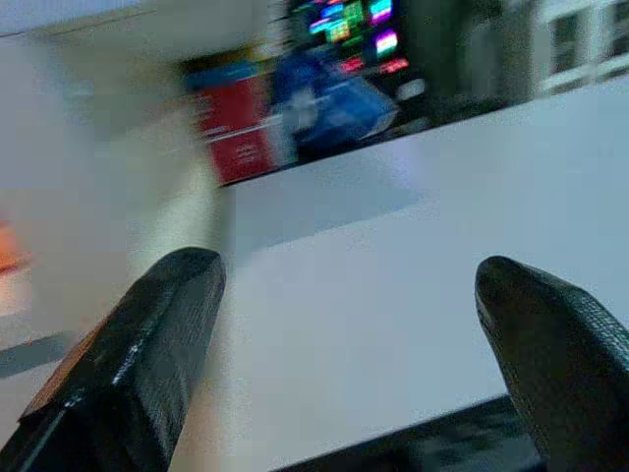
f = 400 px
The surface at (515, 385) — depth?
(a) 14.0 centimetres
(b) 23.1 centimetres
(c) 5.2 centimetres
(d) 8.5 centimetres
d
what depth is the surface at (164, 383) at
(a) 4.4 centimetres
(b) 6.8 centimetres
b
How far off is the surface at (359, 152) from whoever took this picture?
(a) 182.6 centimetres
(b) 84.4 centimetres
b
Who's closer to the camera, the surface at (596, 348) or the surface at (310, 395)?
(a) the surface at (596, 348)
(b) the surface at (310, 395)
a
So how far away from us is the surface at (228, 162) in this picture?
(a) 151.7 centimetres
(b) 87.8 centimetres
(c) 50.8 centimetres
b
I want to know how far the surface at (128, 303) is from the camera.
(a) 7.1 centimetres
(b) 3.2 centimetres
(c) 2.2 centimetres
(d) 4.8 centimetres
a
